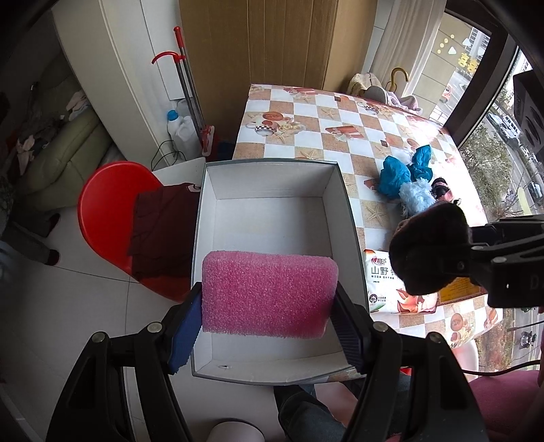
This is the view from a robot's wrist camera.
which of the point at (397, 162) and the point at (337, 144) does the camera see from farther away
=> The point at (337, 144)
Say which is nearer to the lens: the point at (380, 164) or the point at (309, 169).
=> The point at (309, 169)
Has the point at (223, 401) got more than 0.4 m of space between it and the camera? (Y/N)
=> Y
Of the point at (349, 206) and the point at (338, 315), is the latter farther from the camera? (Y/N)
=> N
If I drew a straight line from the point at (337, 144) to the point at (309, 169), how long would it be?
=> 0.201 m
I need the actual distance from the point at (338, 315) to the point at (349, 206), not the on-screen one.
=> 0.204 m
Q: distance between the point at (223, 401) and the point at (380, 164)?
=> 1.013 m
